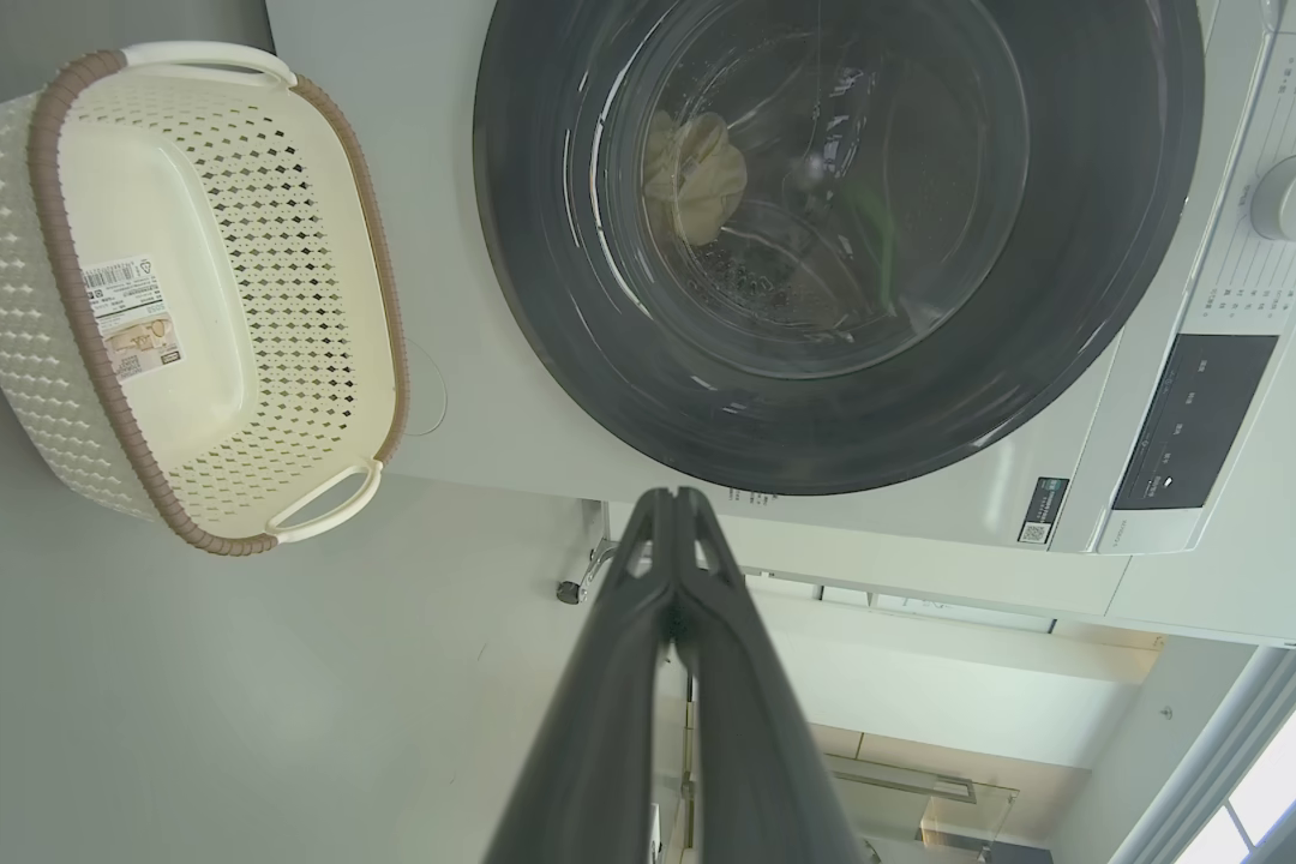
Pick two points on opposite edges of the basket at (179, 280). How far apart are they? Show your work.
Physical size ≈ 27.1 cm
Opposite edges: (103, 52), (269, 549)
Apparent size = √((269 - 103)² + (549 - 52)²) = 524 px
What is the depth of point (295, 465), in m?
0.438
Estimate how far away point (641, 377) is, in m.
0.471
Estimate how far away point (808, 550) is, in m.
1.328
